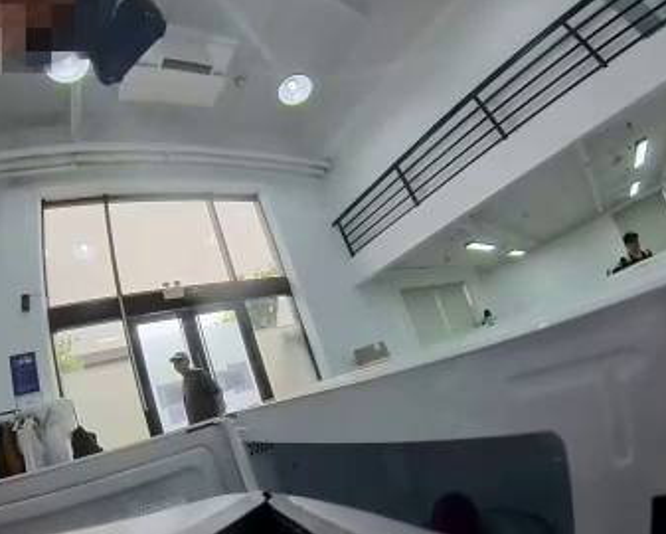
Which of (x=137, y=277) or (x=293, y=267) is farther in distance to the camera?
(x=293, y=267)

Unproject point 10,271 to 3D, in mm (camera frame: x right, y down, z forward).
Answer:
(-3793, -245, 2430)

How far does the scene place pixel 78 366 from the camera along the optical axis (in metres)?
2.635

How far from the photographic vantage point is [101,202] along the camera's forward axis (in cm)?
388.9

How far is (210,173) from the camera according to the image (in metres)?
5.143

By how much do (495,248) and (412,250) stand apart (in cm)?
263.9

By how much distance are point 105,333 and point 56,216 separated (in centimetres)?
199.5

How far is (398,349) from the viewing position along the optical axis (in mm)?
5707

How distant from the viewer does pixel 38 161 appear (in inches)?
116.09

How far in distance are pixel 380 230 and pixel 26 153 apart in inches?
215.25

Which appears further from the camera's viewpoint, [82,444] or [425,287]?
[425,287]

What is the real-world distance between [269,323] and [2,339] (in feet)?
12.046

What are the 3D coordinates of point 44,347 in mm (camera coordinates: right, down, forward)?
(-3160, 681, 2299)

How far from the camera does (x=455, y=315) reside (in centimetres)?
787.6

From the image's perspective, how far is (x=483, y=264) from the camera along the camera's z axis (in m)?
8.017

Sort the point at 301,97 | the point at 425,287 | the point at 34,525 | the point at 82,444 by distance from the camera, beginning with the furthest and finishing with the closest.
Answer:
the point at 425,287 → the point at 301,97 → the point at 82,444 → the point at 34,525

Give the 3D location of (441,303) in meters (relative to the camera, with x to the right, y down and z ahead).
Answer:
(2.803, 0.846, 7.713)

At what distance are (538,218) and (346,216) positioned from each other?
3.724 m

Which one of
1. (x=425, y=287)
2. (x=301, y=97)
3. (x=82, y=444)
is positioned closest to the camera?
(x=82, y=444)

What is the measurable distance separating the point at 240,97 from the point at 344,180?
2.403m

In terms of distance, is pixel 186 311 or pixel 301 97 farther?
pixel 301 97

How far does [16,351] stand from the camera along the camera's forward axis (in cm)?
207.6

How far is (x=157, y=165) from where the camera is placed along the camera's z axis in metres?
4.515
